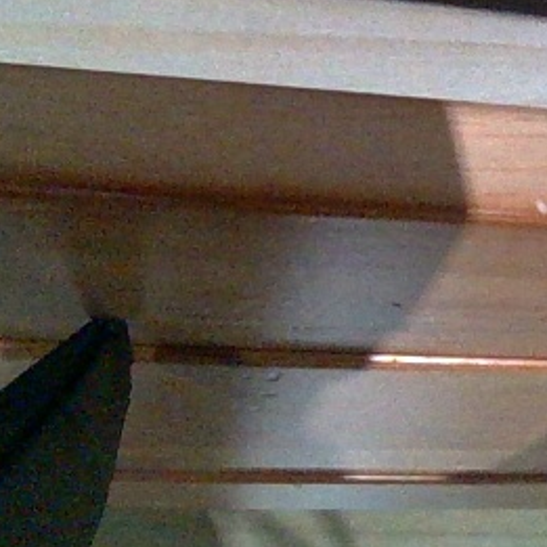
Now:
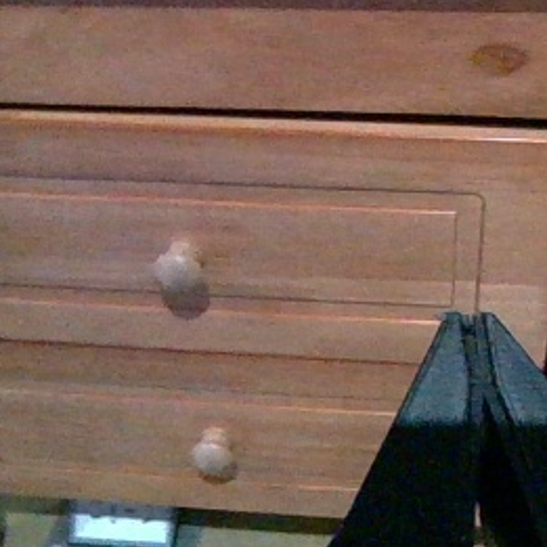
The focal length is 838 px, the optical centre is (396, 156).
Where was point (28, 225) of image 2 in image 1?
out of view
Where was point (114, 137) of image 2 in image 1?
out of view
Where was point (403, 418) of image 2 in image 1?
on the gripper
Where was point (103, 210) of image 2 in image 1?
out of view
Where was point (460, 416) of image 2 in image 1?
on the gripper
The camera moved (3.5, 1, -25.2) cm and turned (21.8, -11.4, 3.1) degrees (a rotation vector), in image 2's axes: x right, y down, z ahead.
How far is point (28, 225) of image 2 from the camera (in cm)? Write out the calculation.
In image 1: out of view, so can't triangulate
Estimated depth ~ 43.5 cm
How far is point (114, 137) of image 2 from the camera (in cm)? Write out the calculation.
In image 1: out of view, so can't triangulate
Estimated depth ~ 40.0 cm
